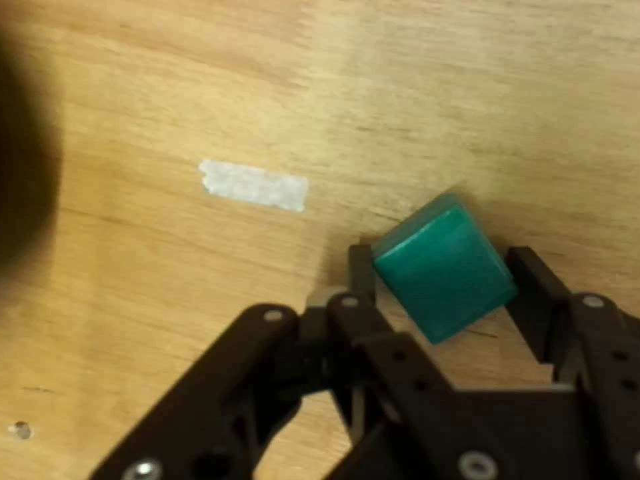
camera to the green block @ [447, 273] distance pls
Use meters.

I'd estimate 0.148 m.

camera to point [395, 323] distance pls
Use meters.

I'd estimate 0.179 m.

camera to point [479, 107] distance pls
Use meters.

I'd estimate 0.158 m.

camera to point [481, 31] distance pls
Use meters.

I'd estimate 0.153 m.

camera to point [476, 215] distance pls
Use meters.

I'd estimate 0.165 m.

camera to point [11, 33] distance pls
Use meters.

I'd estimate 0.197 m.

